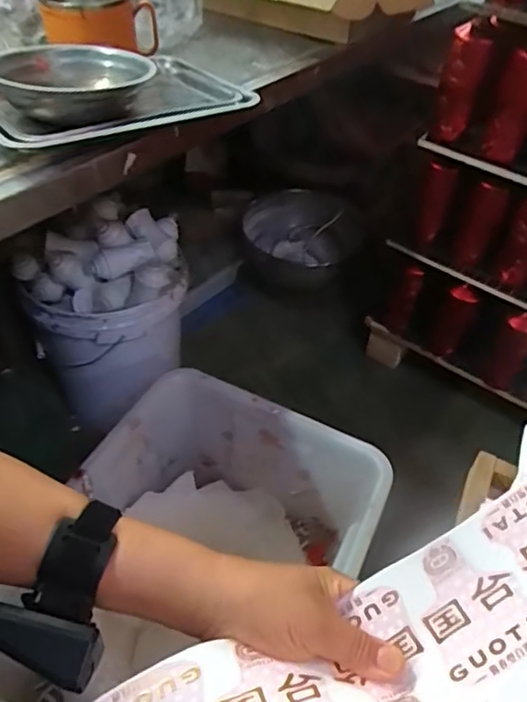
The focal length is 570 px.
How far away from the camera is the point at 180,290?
1057 mm

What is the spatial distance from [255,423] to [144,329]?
10.32 inches

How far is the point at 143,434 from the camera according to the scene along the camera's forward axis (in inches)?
37.14

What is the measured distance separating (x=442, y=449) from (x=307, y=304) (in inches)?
19.62

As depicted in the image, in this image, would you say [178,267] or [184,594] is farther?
[178,267]

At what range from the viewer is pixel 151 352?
1070mm

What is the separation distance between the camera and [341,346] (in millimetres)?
1493

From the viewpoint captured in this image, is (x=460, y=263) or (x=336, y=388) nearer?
(x=460, y=263)

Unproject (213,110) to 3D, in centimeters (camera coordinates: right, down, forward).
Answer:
(-6.3, -30.3, 72.1)

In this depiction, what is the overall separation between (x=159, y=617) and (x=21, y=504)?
10.5 cm

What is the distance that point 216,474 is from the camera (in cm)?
112.5

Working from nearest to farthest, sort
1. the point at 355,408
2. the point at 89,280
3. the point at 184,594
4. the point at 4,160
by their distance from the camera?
1. the point at 184,594
2. the point at 4,160
3. the point at 89,280
4. the point at 355,408

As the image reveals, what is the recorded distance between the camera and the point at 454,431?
1.371 metres

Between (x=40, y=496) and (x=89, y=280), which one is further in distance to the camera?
(x=89, y=280)

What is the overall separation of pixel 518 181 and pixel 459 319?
0.325 metres

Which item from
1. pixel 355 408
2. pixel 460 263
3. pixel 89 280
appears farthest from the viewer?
pixel 355 408

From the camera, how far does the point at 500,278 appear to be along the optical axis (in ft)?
3.827

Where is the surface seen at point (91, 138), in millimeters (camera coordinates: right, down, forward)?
(-188, -233, 624)

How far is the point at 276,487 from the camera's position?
109.6 cm

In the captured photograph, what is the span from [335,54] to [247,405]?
63.7 cm

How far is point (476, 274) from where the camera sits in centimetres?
119.6

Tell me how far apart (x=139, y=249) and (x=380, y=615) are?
80.6 centimetres

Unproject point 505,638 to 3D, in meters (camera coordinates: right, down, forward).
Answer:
(0.141, 0.168, 0.330)
